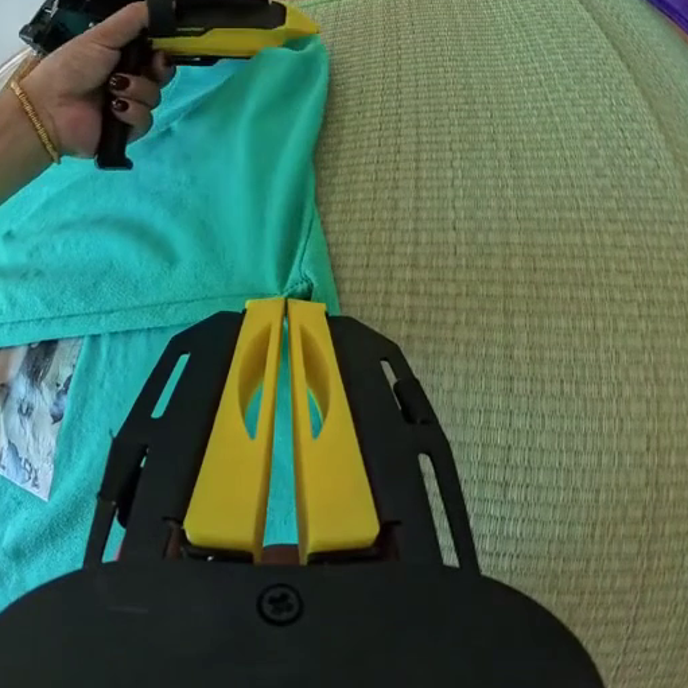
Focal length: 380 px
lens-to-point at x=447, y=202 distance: 22.1cm.
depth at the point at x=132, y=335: 24.6cm.
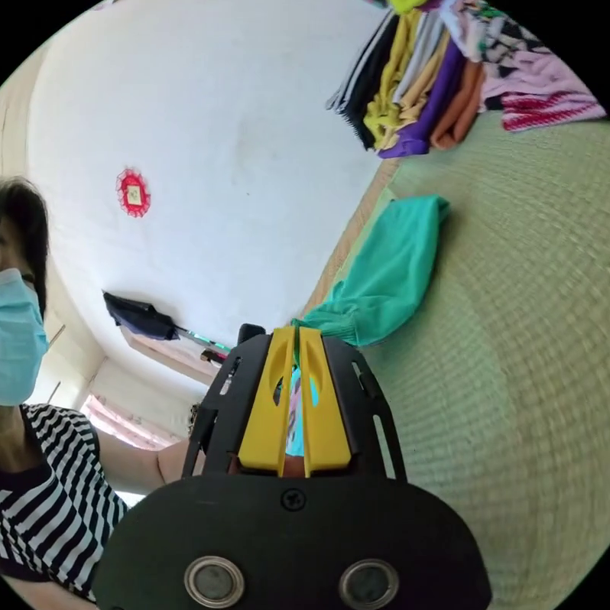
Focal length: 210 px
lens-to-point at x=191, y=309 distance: 154.7cm.
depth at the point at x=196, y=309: 152.5cm.
